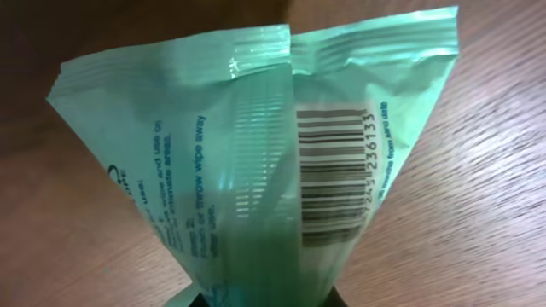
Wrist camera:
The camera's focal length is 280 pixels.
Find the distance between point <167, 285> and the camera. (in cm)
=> ~17.1 centimeters
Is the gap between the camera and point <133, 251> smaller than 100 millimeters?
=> no
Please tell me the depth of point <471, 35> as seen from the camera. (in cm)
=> ~9.4 centimeters
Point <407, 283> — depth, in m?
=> ~0.142 meters
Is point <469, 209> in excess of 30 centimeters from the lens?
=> no
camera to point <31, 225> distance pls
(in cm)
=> ~16.7 centimeters
